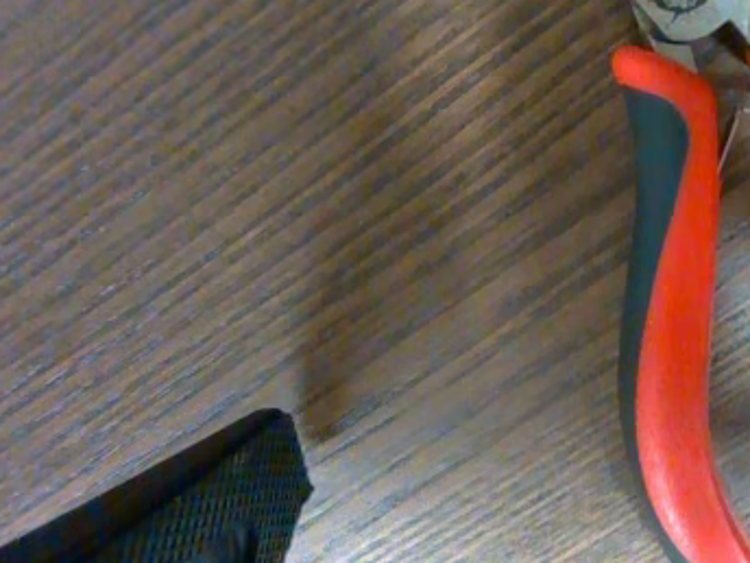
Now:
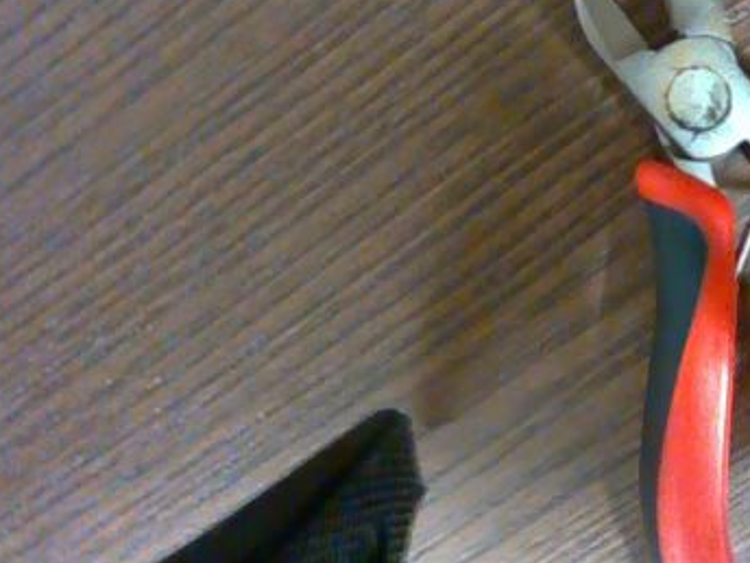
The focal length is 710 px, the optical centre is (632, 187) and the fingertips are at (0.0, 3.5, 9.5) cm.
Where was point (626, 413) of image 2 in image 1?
[605, 321]
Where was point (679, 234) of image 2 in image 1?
[658, 121]
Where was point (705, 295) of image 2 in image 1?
[686, 187]
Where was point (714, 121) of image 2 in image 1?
[695, 0]
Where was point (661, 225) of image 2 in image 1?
[640, 113]
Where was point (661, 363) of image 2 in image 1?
[640, 261]
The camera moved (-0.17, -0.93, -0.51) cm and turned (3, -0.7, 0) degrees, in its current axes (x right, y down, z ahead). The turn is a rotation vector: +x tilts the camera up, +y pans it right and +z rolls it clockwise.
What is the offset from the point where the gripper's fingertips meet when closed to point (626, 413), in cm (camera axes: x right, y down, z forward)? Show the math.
In image 1: (605, 321)
Lens distortion: small
With the camera's turn undone = (605, 321) rotated by (-3, 0.7, 0) degrees = (613, 360)
Disparity in y = 360 - 413 = -53 px
Pixels from centre = 360 - 187 = 173 px
Depth = (focal length · move down - pixels from centre · move ahead) / disparity = (710 · (-0.93) - 173 · (-0.51)) / (-53) = (-660.3 - (-88.23)) / (-53) = -572.07 / (-53) = 10.8 cm
Right of the camera = (x - centre x) · depth / focal length = (626 - 632) · 10.8 / 710 = -0.1 cm
Down from the camera = (y - centre y) · depth / focal length = (413 - 187) · 10.8 / 710 = 3.4 cm
Offset = (right, down, depth) - fingertips = (-0.1, 3.4, 10.8) - (0.0, 3.5, 9.5) = (-0.1, -0.1, 1.3) cm
Would closing now pinch that exact spot? maybe
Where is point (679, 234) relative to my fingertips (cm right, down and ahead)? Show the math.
In image 1: (658, 121)
Lens distortion: small
With the camera's turn undone = (658, 121) rotated by (-3, 0.7, 0) degrees = (667, 158)
Disparity in y = 158 - 234 = -76 px
Pixels from centre = 158 - 187 = -29 px
Depth = (focal length · move down - pixels from centre · move ahead) / disparity = (710 · (-0.93) - (-29) · (-0.51)) / (-76) = (-660.3 - 14.79) / (-76) = -675.09 / (-76) = 8.9 cm
Right of the camera = (x - centre x) · depth / focal length = (679 - 632) · 8.9 / 710 = 0.6 cm
Down from the camera = (y - centre y) · depth / focal length = (234 - 187) · 8.9 / 710 = 0.6 cm
Offset = (right, down, depth) - fingertips = (0.6, 0.6, 8.9) - (0.0, 3.5, 9.5) = (0.6, -2.9, -0.6) cm
Would closing now pinch that exact spot? no
